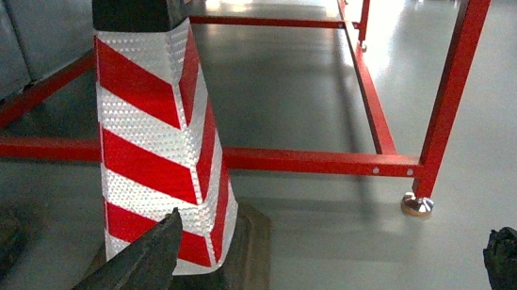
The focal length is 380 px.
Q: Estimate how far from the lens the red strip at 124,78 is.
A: The depth is 50.8 cm.
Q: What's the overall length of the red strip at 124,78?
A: 12.2 cm end to end.
